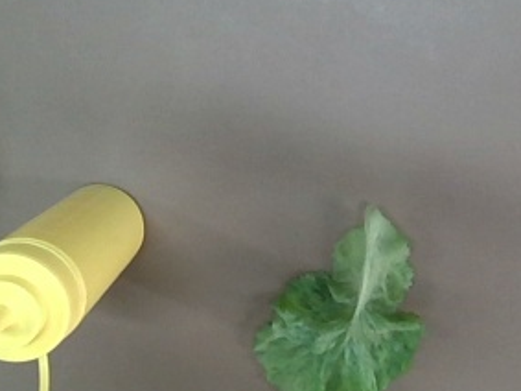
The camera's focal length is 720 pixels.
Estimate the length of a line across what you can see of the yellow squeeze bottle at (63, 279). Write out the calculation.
True size ≈ 6.4 cm
Edge pixels: (4, 238), (96, 302)
Size in the image = √((96 − 4)² + (302 − 238)²) = 112 px
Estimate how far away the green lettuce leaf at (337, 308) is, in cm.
54.3
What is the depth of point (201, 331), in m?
0.549
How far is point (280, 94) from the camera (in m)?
0.509
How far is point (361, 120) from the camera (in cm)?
51.2
